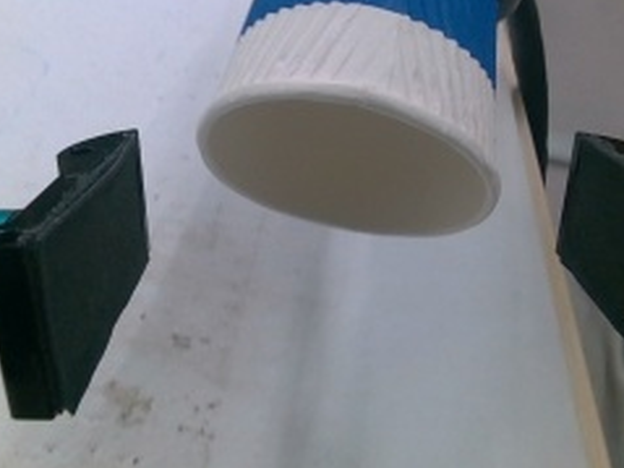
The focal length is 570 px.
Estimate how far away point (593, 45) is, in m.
1.653
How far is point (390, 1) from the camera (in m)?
0.110
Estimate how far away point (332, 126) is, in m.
0.105
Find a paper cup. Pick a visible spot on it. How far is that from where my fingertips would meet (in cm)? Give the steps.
Where the fingertips would meet: at (351, 196), depth ≈ 11.4 cm
Paper cup: at (345, 124), depth ≈ 10.4 cm
Forward = object depth - fingertip depth = 10.4 - 11.4 = -1.0 cm
Right of the fingertips ≈ -0.2 cm
Down from the fingertips ≈ -1.4 cm
Distance = sqrt(forward^2 + right^2 + down^2) = sqrt((-1.0)^2 + (-0.2)^2 + (-1.4)^2) = 1.7 cm
